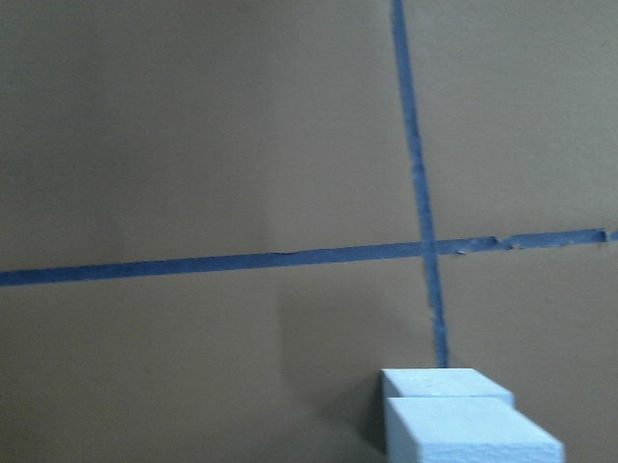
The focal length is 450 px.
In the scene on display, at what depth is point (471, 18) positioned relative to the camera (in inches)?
13.00

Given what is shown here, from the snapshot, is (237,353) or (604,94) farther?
(604,94)

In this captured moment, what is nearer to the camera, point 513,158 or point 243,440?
point 243,440

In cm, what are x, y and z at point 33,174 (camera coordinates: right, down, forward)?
(-18.9, -4.1, 30.7)

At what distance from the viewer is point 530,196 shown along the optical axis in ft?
1.056

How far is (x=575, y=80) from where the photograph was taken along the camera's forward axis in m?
0.330

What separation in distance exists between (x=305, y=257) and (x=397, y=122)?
117 millimetres

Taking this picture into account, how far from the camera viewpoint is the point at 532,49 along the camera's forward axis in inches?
13.00

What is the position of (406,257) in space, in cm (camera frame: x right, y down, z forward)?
(6.8, 1.6, 31.5)

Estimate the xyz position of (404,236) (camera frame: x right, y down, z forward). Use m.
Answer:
(0.067, 0.002, 0.316)

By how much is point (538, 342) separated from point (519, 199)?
10.2 centimetres

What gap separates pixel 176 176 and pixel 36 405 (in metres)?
0.179

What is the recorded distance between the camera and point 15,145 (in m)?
0.308

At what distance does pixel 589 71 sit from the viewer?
1.085ft

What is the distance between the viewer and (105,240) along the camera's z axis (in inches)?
12.10

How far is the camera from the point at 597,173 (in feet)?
1.067

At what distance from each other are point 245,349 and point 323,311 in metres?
0.059

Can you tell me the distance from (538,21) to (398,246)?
0.653 feet

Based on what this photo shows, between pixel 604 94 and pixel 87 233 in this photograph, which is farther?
pixel 604 94

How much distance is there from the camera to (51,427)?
297 mm

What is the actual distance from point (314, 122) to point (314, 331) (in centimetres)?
14.7
